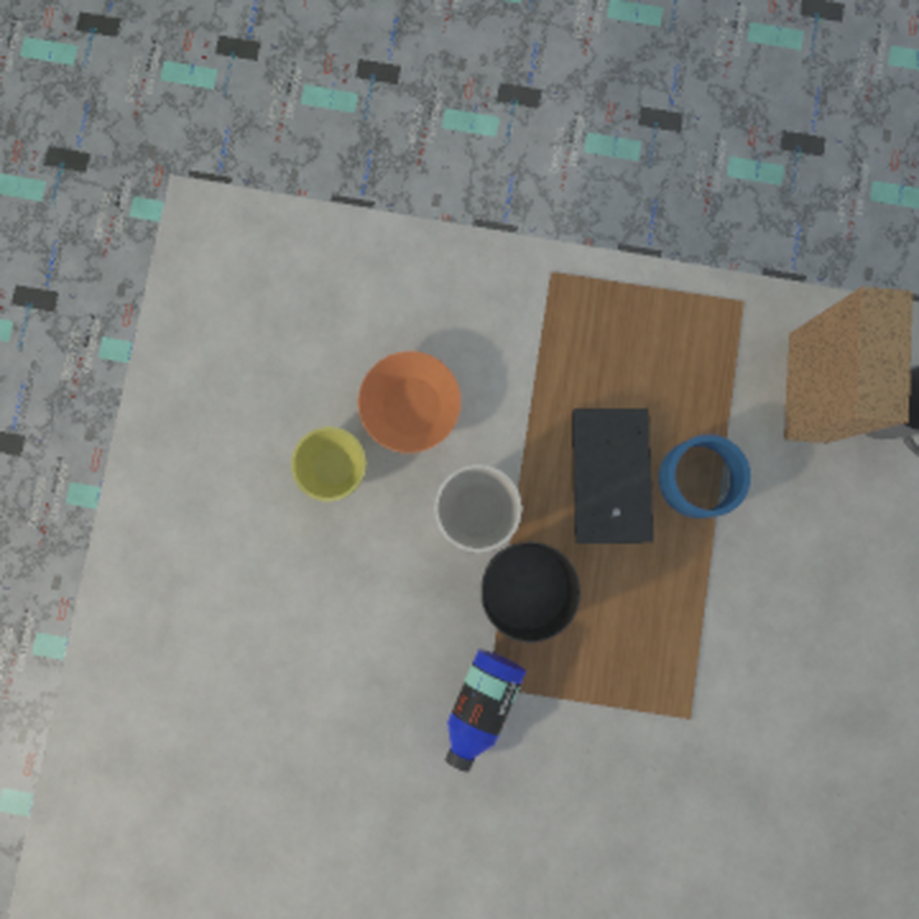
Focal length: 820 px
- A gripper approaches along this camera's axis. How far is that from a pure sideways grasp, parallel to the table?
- About 85°.
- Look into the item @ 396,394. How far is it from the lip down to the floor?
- About 3 cm.
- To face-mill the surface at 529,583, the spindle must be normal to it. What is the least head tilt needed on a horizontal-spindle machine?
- About 90°.
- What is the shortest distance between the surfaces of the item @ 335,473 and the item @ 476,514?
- About 9 cm.
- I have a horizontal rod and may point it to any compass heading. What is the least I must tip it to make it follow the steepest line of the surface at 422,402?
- About 1°.
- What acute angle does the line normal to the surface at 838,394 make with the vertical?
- About 90°.
